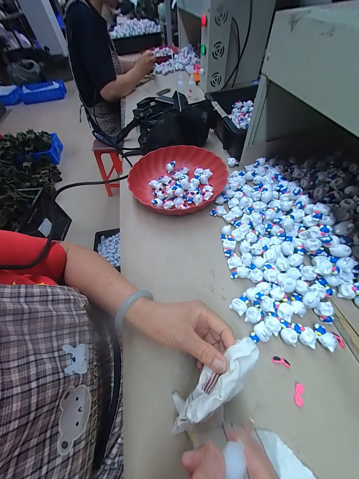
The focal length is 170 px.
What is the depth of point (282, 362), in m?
0.251
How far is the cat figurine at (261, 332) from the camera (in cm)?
26.8
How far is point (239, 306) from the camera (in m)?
0.284
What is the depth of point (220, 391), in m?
0.167
